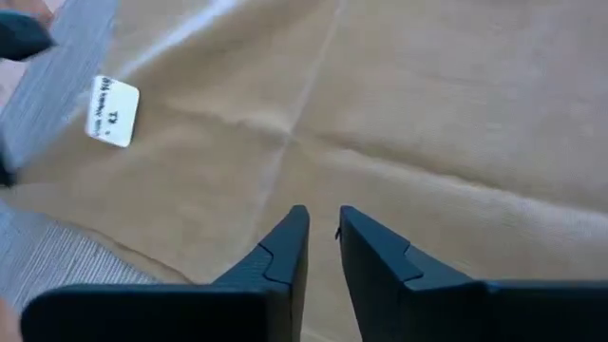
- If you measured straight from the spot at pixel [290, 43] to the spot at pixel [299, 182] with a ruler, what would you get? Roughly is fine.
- ~11 cm
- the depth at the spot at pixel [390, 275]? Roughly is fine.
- ~6 cm
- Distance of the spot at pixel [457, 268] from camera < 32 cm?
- yes
